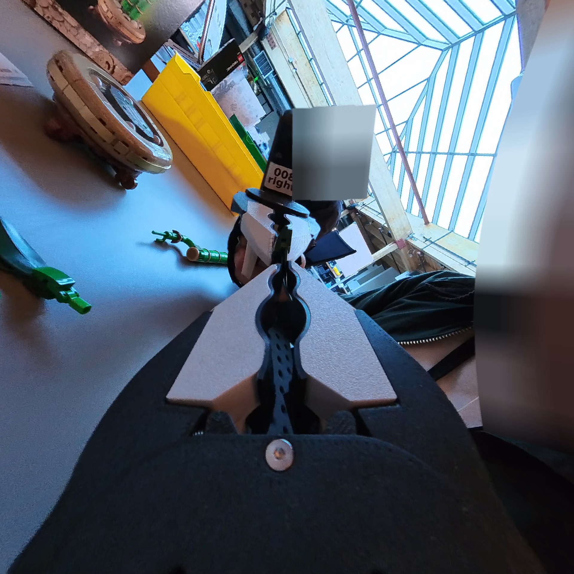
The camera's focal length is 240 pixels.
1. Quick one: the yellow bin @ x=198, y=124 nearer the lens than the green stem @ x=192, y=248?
No
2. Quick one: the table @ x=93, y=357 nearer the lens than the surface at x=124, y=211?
Yes
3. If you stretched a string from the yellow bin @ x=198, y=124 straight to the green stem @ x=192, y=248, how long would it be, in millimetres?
335 millimetres
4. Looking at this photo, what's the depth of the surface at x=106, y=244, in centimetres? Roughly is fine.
18 centimetres
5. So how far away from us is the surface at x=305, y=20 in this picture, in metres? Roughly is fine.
4.49 metres
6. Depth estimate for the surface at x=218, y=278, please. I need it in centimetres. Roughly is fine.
32 centimetres
